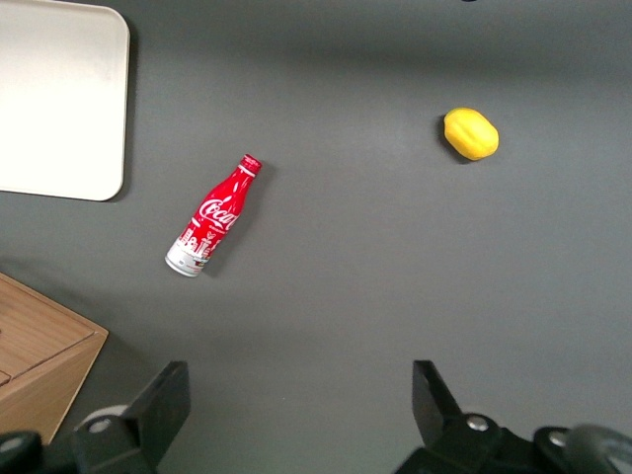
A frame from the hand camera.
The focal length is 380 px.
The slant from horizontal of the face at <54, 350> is 89 degrees.
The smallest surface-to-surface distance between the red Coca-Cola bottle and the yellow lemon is 25.4 cm.
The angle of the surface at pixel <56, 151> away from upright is 90 degrees.
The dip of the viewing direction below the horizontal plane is 84 degrees.
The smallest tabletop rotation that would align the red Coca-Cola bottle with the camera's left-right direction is 53 degrees.
